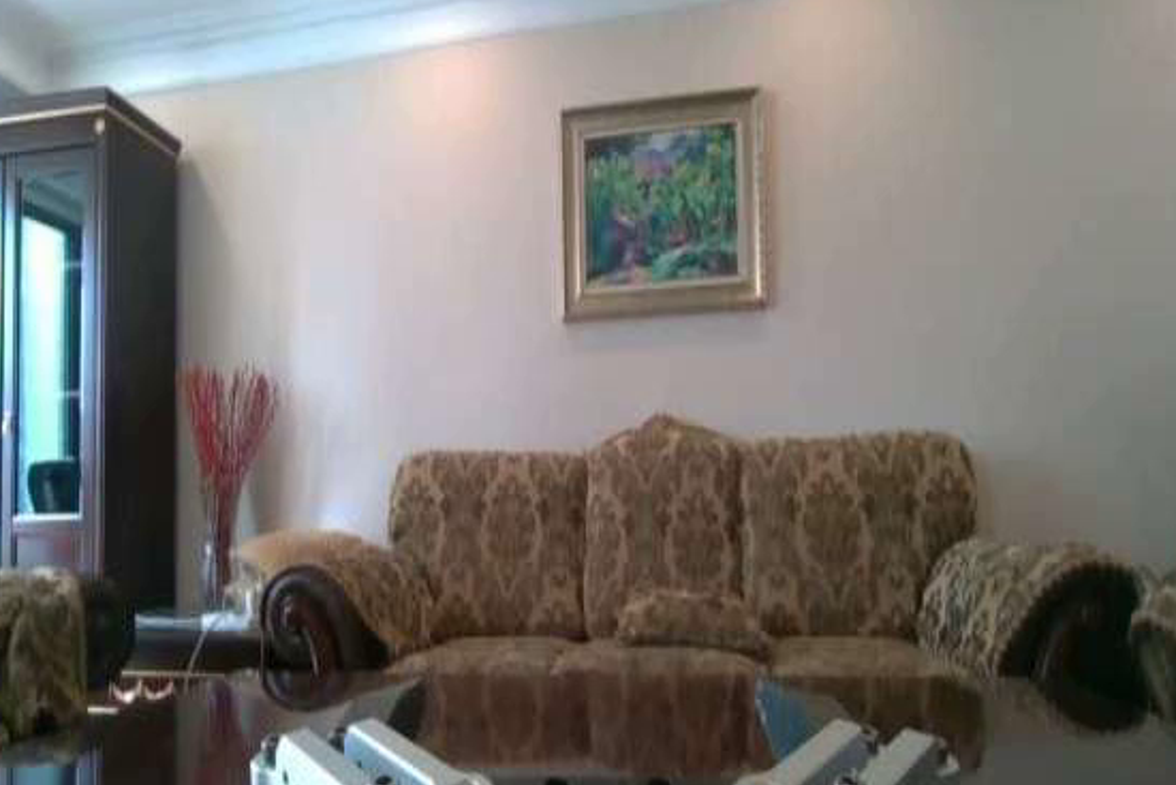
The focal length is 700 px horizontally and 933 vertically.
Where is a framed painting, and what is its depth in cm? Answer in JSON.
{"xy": [661, 172], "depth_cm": 278.3}
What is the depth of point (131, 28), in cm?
320.1
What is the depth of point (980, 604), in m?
1.792
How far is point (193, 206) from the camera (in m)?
3.170
